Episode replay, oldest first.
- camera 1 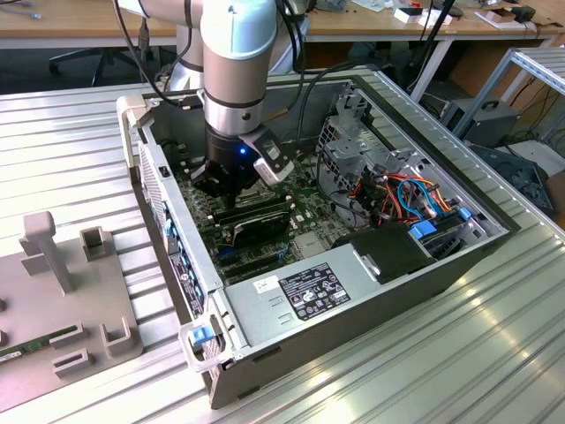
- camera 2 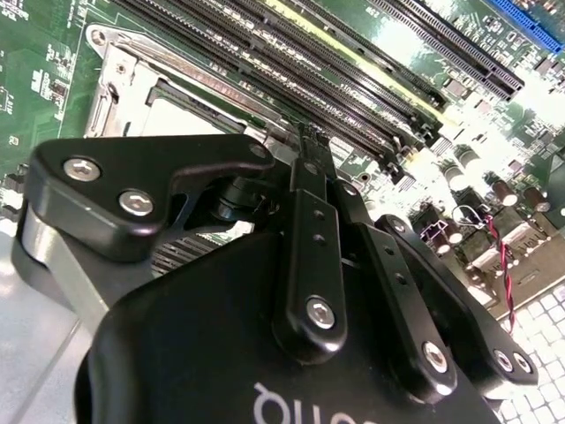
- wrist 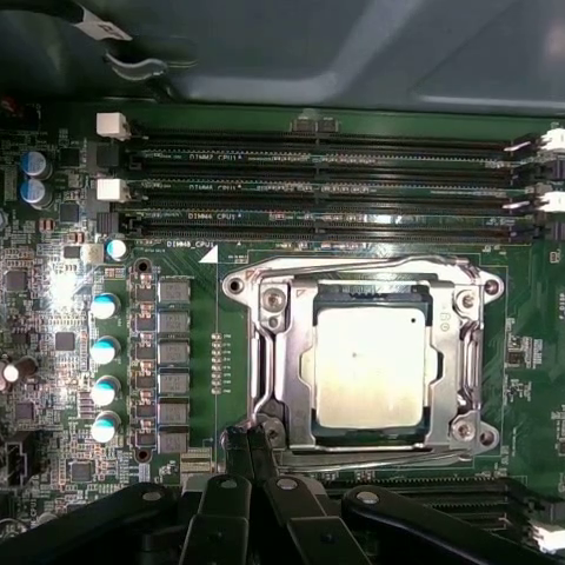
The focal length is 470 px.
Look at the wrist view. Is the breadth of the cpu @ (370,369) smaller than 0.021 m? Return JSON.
{"value": false}

